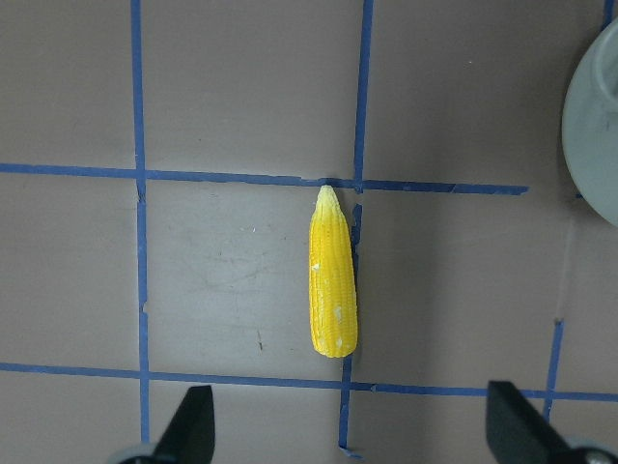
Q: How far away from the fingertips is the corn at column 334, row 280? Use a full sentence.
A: The corn at column 334, row 280 sits 29.8 cm from the gripper's fingertips.
